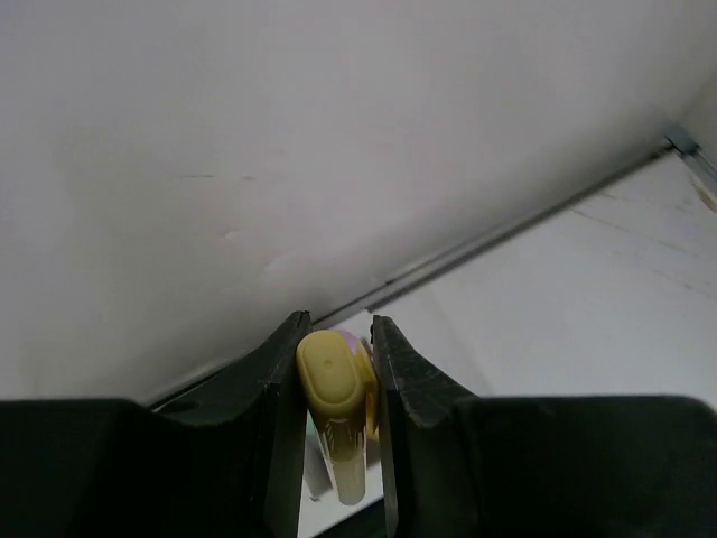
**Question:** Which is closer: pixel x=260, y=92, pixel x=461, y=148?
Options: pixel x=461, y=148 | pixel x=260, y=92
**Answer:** pixel x=260, y=92

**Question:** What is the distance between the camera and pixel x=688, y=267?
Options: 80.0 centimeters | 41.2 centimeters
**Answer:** 41.2 centimeters

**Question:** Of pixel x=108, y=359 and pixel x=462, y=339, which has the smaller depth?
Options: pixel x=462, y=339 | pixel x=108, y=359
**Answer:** pixel x=108, y=359

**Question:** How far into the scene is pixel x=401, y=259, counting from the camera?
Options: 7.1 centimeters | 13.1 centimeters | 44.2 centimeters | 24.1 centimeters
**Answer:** 44.2 centimeters

